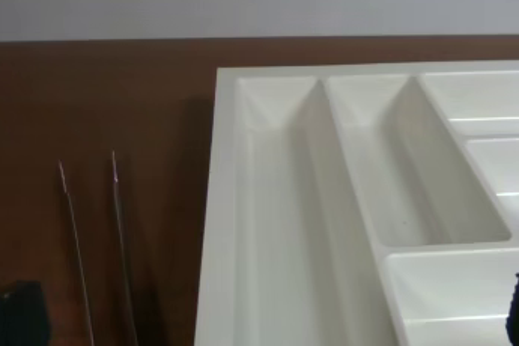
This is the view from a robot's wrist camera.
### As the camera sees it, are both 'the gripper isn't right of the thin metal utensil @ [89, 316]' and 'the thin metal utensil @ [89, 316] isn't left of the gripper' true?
no

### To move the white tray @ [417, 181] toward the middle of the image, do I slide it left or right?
left

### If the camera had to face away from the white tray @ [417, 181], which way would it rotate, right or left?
left

